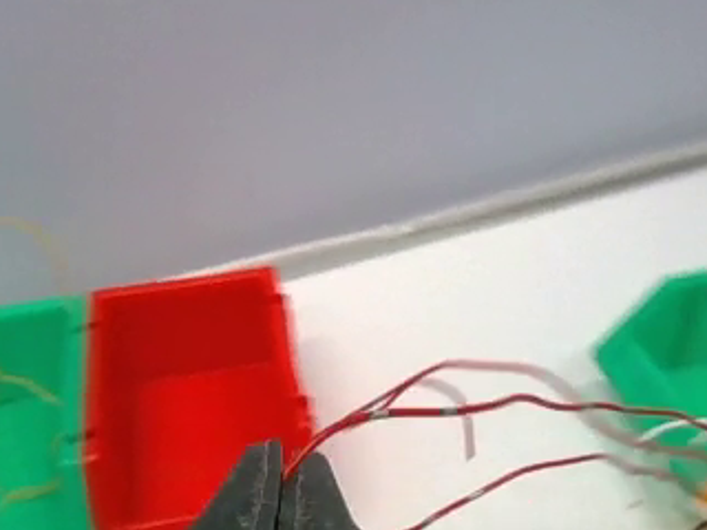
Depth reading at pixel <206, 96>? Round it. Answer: Roughly 24 inches
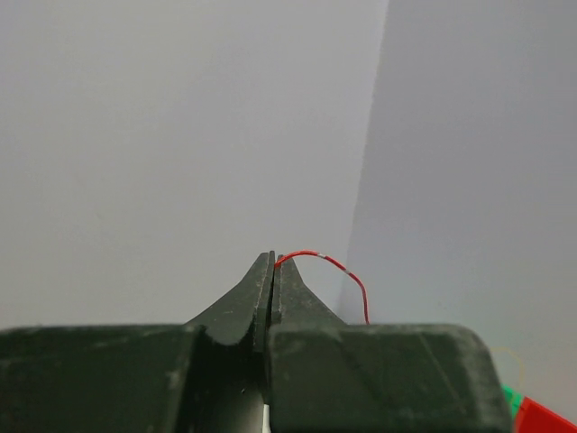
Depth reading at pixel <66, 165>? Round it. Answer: Roughly 11 inches
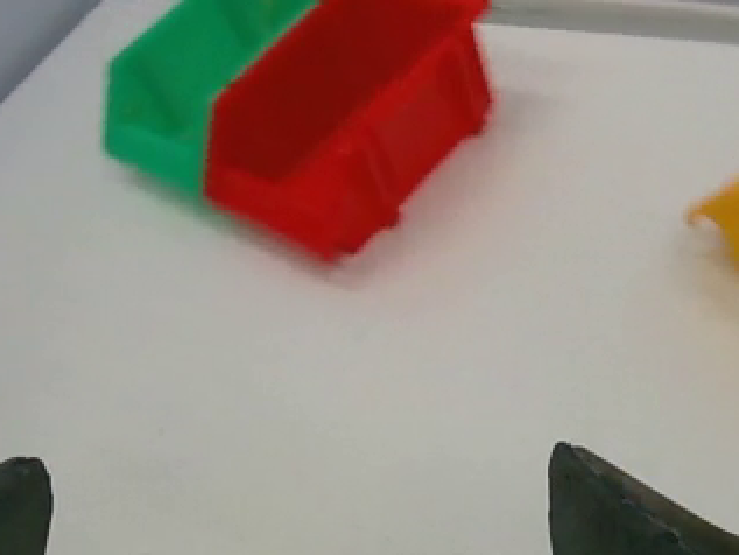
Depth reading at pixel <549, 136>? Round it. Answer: Roughly 23 inches
